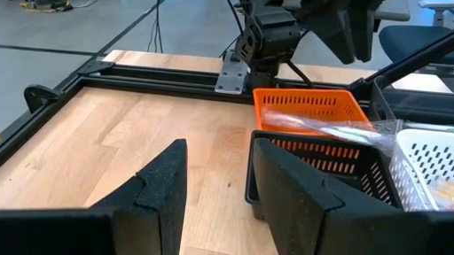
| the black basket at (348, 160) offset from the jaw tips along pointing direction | 8.5 inches. |
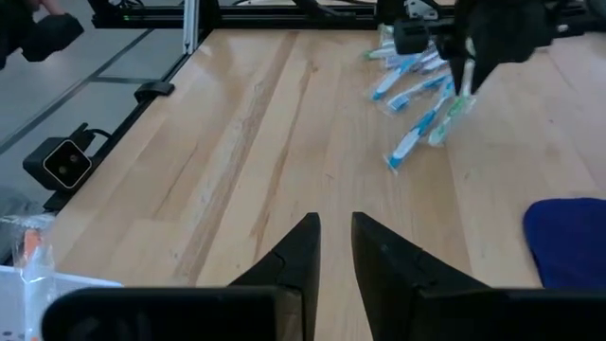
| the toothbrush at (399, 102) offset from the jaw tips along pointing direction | 13.1 inches. |
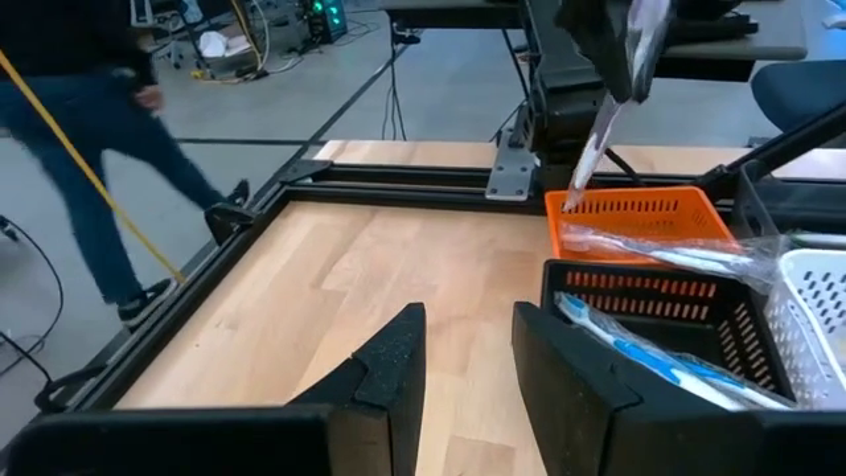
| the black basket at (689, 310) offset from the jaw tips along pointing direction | 8.5 inches. |
